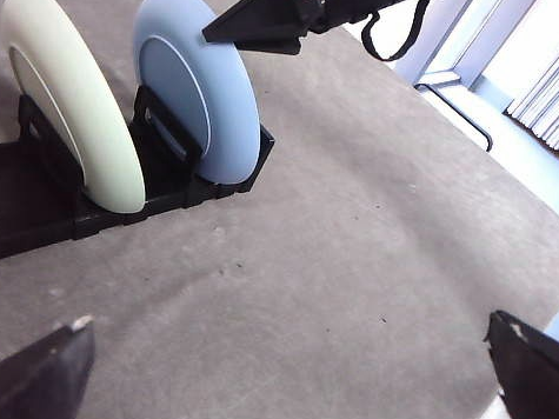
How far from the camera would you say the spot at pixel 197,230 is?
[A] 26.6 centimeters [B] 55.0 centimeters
B
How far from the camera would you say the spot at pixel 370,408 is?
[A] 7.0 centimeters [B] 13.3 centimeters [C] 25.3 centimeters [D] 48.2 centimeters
D
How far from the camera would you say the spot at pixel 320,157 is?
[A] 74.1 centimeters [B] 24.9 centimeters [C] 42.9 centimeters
A
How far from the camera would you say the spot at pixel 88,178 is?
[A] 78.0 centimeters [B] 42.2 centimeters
B
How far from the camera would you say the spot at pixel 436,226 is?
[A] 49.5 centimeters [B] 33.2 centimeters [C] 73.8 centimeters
C
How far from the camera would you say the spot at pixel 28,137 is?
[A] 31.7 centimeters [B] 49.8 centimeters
B
